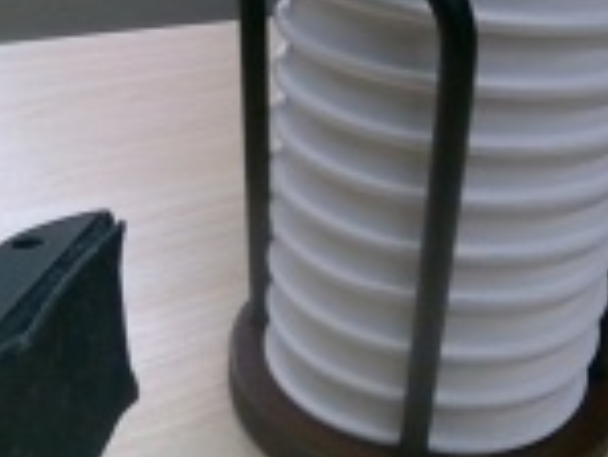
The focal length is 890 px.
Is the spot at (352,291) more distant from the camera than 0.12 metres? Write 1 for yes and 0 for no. 1
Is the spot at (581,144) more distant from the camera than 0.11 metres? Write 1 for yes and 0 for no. 1
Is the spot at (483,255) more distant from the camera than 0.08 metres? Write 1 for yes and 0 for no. 1
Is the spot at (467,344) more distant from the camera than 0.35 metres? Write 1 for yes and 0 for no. 0
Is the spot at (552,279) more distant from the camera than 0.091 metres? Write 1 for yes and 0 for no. 1
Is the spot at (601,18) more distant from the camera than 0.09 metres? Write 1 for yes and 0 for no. 1
